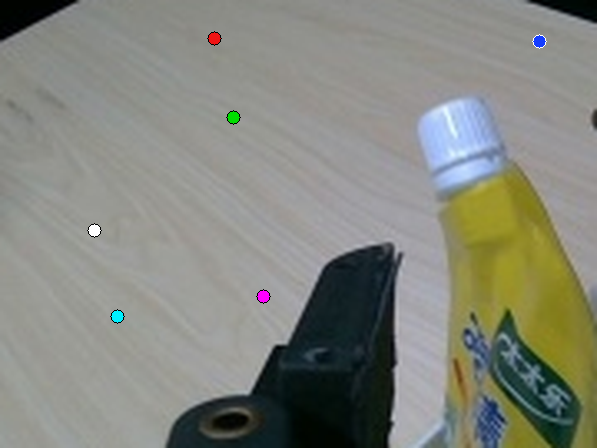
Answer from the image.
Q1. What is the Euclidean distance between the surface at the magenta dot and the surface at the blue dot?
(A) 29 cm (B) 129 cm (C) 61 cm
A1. A

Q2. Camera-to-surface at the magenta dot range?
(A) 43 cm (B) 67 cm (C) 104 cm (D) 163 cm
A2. A

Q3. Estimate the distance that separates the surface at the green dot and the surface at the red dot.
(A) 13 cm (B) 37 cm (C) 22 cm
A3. A

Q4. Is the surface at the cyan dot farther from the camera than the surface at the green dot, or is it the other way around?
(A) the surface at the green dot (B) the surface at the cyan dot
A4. A

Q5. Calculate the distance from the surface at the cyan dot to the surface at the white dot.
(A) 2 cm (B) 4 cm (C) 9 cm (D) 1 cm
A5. C

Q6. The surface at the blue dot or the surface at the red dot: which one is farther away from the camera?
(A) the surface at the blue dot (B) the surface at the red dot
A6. B

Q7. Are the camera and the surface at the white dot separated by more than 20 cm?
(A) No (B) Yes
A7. B

